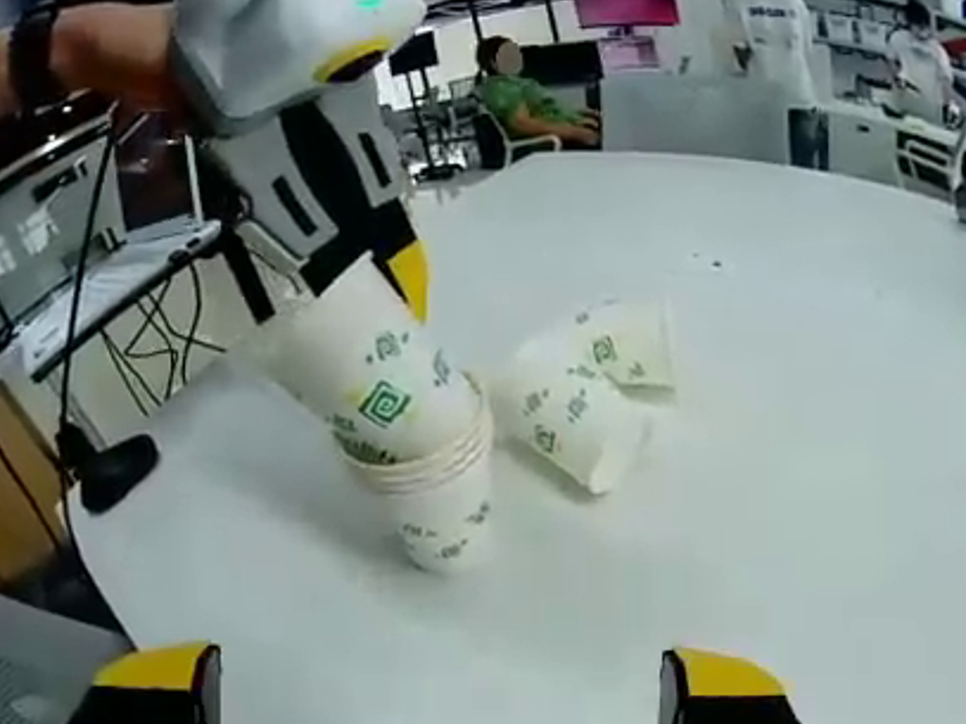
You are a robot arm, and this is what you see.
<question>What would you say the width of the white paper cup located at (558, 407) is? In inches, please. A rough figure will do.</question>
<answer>About 2 inches, judging by the image.</answer>
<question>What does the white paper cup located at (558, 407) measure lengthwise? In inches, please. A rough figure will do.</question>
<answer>Best guess, 4 inches.</answer>
